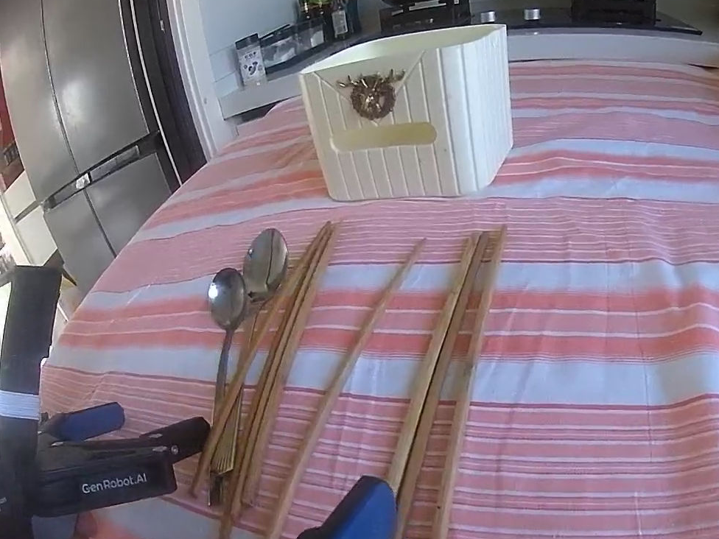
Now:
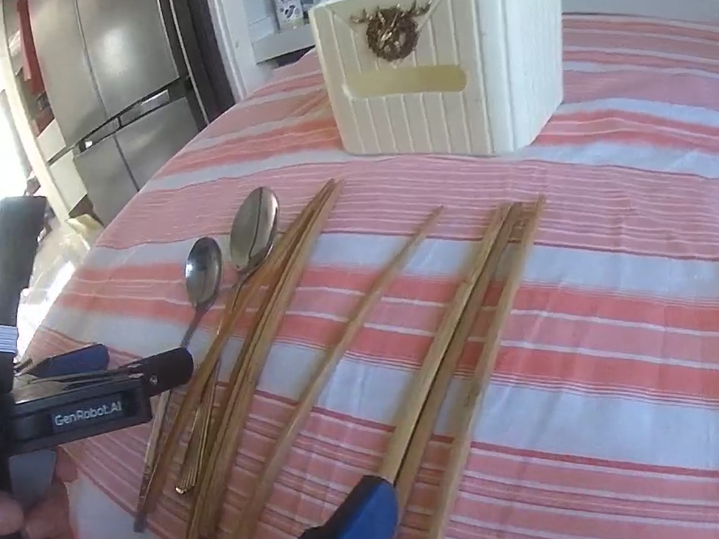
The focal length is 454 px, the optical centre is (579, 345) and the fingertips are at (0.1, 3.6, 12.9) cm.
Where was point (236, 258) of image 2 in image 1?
[253, 287]
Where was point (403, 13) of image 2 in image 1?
[382, 80]
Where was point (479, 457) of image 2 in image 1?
[477, 412]
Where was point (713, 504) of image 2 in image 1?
[655, 427]
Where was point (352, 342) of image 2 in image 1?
[366, 344]
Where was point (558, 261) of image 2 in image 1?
[521, 273]
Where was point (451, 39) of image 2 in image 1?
[422, 101]
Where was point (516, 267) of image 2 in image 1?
[490, 279]
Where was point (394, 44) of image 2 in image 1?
[375, 106]
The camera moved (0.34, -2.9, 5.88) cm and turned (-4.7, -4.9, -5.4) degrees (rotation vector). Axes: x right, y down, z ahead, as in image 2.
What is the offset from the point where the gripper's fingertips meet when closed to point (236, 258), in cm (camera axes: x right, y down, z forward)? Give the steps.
In image 1: (253, 287)
Lens distortion: too large to triangulate
Depth ≈ 21.0 cm
Right of the camera ≈ -20.5 cm
Down from the camera ≈ -5.2 cm
From the fingertips = (right, down, depth) − fingertips = (-20.5, -5.2, 21.0) − (0.1, 3.6, 12.9) = (-20.6, -8.8, 8.1) cm
Is that point where the fingertips would close? no
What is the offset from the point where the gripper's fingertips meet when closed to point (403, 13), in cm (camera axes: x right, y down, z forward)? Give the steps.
In image 1: (382, 80)
Lens distortion: too large to triangulate
Depth ≈ 20.0 cm
Right of the camera ≈ -10.4 cm
Down from the camera ≈ -19.7 cm
From the fingertips = (right, down, depth) − fingertips = (-10.4, -19.7, 20.0) − (0.1, 3.6, 12.9) = (-10.5, -23.3, 7.1) cm
Is that point where the fingertips would close? no
